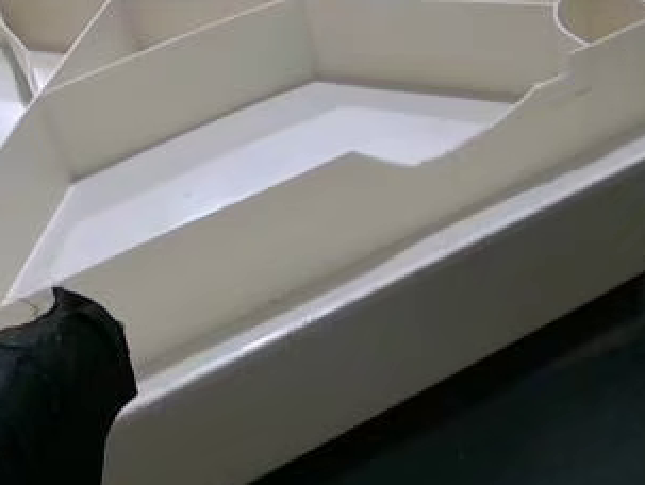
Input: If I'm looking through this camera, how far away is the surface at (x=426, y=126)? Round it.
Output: Approximately 25 cm
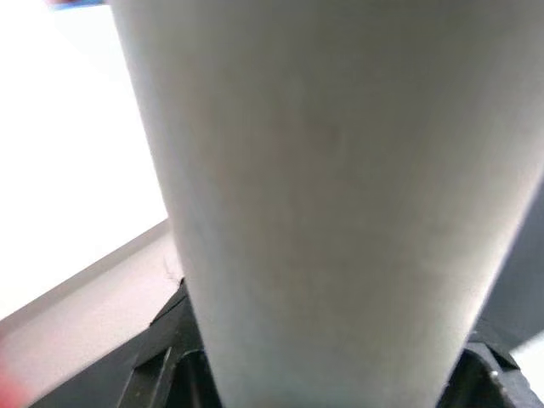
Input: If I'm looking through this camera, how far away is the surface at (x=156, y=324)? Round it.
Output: Approximately 7 cm
